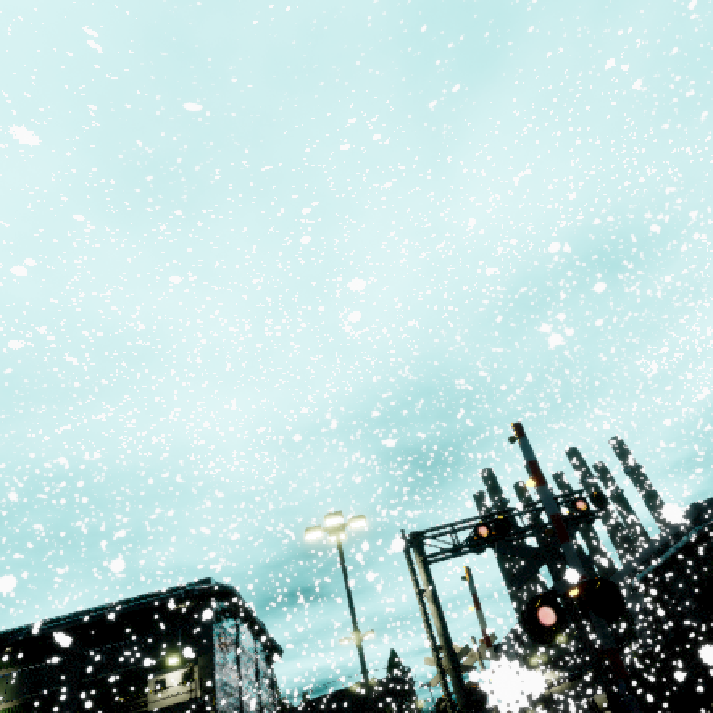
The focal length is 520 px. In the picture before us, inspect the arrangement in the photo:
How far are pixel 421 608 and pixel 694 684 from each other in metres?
20.8

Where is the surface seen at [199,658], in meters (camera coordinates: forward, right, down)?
(33.48, -9.63, 18.54)

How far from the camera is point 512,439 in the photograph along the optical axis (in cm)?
1233

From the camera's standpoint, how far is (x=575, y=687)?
246 feet

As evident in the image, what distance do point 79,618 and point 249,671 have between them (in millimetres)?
16612

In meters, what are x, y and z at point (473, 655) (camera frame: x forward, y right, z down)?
(19.67, 4.40, 10.98)

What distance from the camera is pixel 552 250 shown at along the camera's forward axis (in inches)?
220

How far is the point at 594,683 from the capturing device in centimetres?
7538

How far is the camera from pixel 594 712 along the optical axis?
66386mm

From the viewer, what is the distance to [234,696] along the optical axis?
37736mm

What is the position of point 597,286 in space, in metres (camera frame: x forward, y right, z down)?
(6.59, 3.17, -0.95)

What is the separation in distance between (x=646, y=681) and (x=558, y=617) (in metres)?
32.6

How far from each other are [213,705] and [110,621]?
8255 mm

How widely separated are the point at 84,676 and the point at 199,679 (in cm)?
724

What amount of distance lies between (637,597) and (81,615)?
146ft

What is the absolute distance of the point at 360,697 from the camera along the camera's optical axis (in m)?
68.3

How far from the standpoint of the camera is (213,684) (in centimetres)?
3263

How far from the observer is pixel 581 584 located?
406 inches
